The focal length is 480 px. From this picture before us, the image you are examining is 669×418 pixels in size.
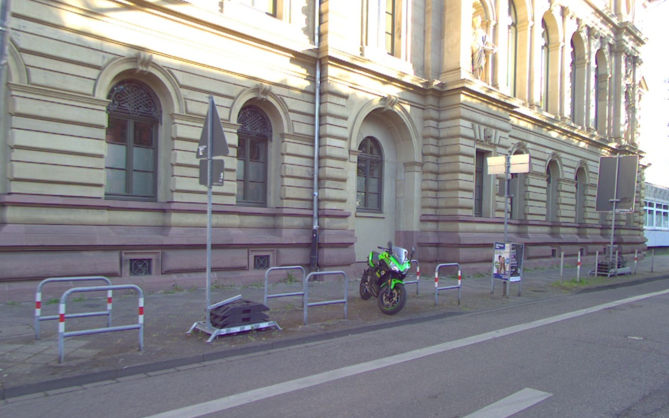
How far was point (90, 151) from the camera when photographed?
344 inches

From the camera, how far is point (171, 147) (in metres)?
10.1

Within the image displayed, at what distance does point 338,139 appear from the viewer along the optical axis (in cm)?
1294

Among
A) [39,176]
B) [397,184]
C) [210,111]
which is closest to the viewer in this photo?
[210,111]

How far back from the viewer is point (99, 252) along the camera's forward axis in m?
8.74

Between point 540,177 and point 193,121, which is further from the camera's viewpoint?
point 540,177

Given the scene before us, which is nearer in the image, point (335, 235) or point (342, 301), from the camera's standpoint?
point (342, 301)

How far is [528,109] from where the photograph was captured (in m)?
18.7

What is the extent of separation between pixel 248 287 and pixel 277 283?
98cm

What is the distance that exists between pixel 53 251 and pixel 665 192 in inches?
1572

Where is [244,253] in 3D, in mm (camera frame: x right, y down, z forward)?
(-2092, 984, 10968)

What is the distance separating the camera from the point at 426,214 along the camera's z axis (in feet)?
50.7

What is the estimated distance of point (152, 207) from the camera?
9.93 m

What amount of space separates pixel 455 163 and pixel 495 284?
4086 mm

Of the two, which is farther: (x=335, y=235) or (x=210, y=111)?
(x=335, y=235)

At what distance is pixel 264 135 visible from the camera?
12.3m

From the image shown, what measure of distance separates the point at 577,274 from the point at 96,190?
15.2 m

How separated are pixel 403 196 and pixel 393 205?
400 millimetres

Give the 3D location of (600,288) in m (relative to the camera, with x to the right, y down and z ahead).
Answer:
(7.43, 2.18, 14.15)

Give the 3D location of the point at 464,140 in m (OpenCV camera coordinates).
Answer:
(4.02, -2.04, 15.47)

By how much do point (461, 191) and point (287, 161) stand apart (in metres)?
6.01

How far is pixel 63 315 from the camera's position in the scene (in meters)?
6.76

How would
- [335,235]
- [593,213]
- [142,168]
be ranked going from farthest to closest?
1. [593,213]
2. [335,235]
3. [142,168]
